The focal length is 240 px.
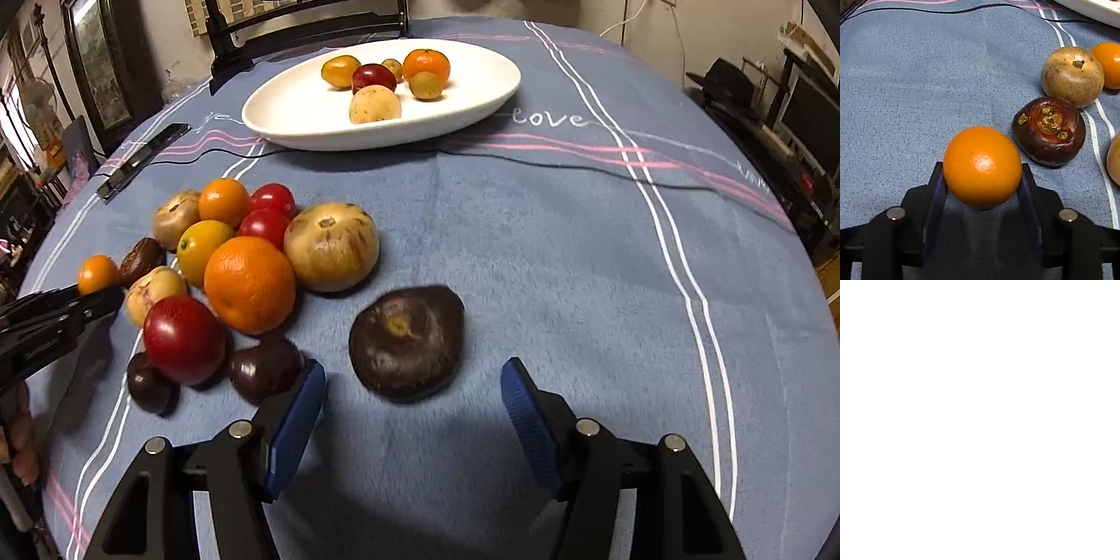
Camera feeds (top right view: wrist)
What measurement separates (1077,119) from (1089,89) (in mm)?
27

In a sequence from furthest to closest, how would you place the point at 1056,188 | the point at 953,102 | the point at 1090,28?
1. the point at 1090,28
2. the point at 953,102
3. the point at 1056,188

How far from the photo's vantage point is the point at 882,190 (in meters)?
0.122

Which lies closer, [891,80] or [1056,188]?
[1056,188]

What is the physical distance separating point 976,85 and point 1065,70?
60 mm

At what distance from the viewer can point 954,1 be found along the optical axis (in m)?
0.207

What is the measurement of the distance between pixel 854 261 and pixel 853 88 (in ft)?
0.420

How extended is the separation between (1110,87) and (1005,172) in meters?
0.115

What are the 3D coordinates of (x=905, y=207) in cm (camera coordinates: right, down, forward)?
(-2.8, 2.6, 8.6)

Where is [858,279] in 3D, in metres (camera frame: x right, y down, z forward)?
(-0.063, 0.076, 0.098)

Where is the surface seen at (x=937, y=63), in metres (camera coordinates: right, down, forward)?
(-0.032, -0.056, 0.168)

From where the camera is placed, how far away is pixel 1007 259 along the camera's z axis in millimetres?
108

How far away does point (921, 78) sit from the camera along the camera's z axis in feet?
0.529

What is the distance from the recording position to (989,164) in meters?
0.099

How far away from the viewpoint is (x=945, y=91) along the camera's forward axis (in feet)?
0.514

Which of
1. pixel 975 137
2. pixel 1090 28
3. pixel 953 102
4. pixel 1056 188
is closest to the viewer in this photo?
pixel 975 137

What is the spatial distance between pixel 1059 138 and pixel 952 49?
108 mm

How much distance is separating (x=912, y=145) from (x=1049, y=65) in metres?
0.097

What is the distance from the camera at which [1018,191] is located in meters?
0.112

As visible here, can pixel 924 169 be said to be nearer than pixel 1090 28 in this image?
Yes

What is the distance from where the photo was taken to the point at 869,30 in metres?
0.186

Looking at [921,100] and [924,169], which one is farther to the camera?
[921,100]

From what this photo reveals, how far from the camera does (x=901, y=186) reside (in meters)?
0.124
